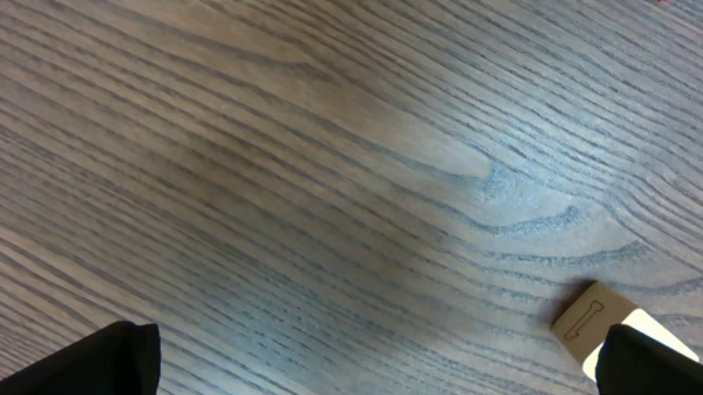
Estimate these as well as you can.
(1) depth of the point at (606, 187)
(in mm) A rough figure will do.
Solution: Its depth is about 171 mm.
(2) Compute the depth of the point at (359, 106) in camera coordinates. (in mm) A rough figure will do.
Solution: Roughly 172 mm from the viewpoint.
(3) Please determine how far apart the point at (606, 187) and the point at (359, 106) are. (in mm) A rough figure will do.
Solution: Just about 102 mm.
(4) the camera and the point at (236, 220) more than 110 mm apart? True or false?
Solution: True.
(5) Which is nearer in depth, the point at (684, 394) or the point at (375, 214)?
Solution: The point at (684, 394) is nearer the lens.
